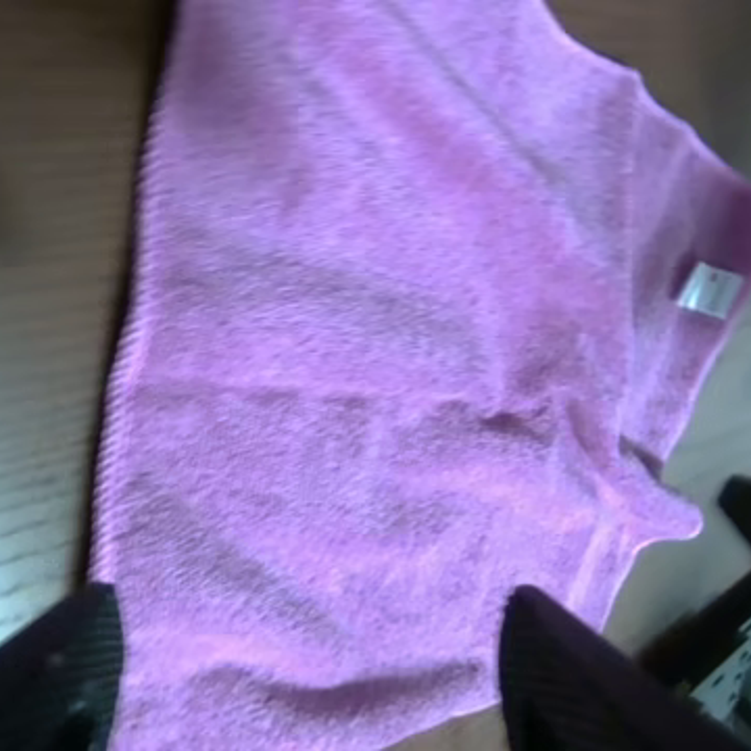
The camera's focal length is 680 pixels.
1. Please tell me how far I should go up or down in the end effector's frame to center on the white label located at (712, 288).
Down 3.3 cm
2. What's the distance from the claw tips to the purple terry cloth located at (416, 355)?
About 13.4 cm
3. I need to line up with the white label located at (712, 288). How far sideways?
Right 19.7 cm
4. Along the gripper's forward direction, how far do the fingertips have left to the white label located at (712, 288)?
About 24.1 cm
